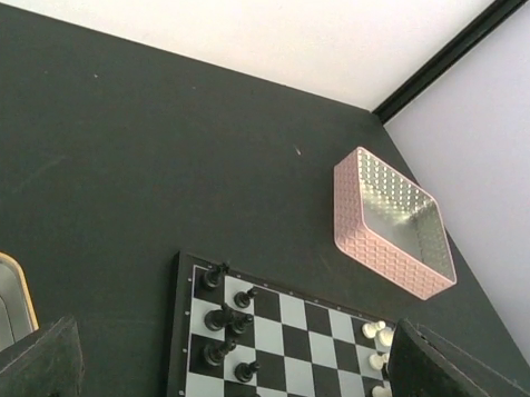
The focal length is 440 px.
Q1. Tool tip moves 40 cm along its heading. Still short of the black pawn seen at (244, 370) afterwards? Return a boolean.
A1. false

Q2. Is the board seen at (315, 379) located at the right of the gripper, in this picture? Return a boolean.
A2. true

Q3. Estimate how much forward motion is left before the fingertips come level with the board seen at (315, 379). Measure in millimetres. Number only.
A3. 212

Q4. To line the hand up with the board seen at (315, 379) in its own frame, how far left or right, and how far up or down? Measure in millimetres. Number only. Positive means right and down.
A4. [70, 248]

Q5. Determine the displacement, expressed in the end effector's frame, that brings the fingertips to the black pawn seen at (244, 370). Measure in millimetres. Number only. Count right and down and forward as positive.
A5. [5, 205, 182]

